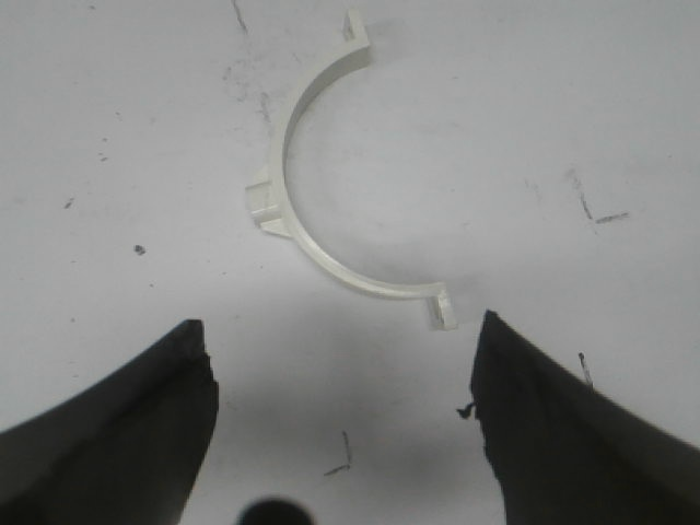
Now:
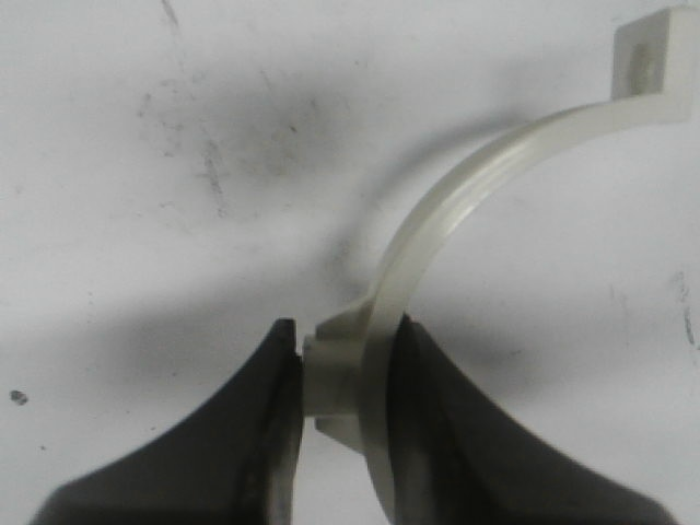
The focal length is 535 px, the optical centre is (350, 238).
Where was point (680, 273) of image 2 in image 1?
[572, 170]
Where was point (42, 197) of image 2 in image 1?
[164, 125]
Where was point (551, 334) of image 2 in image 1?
[489, 211]
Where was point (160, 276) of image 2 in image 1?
[232, 172]
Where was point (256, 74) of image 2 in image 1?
[291, 56]
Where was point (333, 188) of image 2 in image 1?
[338, 119]
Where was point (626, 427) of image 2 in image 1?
[552, 277]
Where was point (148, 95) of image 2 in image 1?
[228, 68]
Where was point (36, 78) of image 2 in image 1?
[166, 60]
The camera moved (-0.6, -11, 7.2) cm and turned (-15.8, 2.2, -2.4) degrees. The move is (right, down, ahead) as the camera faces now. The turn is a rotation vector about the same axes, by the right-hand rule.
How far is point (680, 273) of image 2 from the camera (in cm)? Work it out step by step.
Match in image 1: (572, 170)
Lens distortion: small
Corrected for the turn = (572, 170) rotated by (15.8, -2.2, 2.4) degrees = (570, 23)
Parallax in y = 23 − 273 = -250 px
Pixels from centre = 23 − 238 = -215 px
Depth = (focal length × move down − pixels from centre × move ahead) ÷ parallax = (535 × (-11) − (-215) × 7.2) ÷ (-250) = (-5885 − (-1548)) ÷ (-250) = -4337 ÷ (-250) = 17.3 cm
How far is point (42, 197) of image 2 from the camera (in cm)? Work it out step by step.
Match in image 1: (164, 125)
Lens distortion: small
Corrected for the turn = (164, 125) rotated by (15.8, -2.2, 2.4) degrees = (128, -56)
Parallax in y = -56 − 197 = -253 px
Pixels from centre = -56 − 238 = -294 px
Depth = (focal length × move down − pixels from centre × move ahead) ÷ parallax = (535 × (-11) − (-294) × 7.2) ÷ (-253) = (-5885 − (-2116.8)) ÷ (-253) = -3768.2 ÷ (-253) = 14.9 cm
